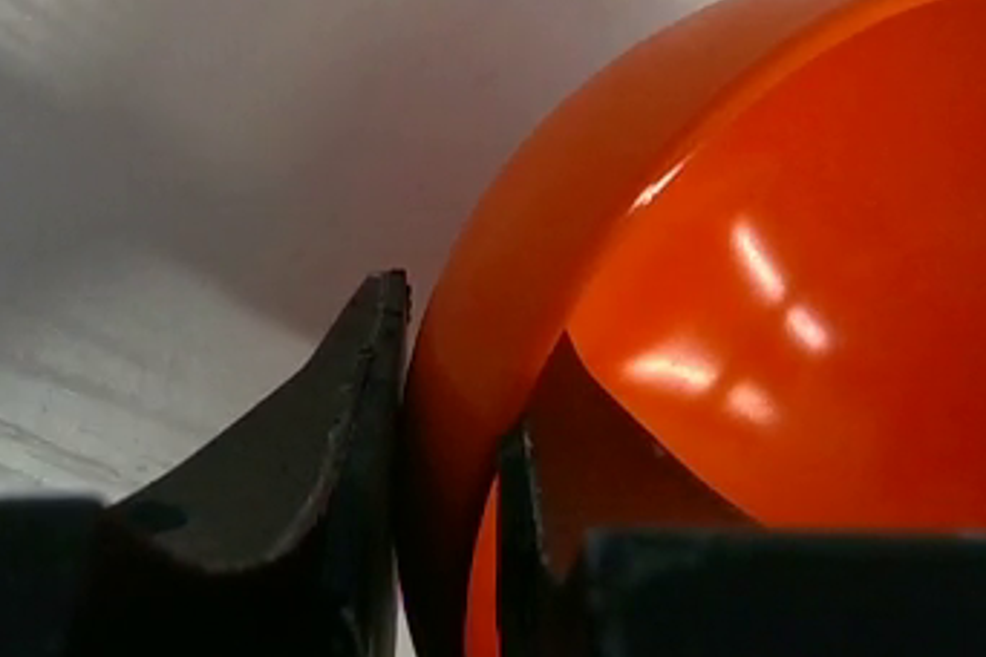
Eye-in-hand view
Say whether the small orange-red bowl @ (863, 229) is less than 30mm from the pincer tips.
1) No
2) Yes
1) No
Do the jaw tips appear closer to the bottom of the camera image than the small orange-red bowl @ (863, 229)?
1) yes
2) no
1) yes
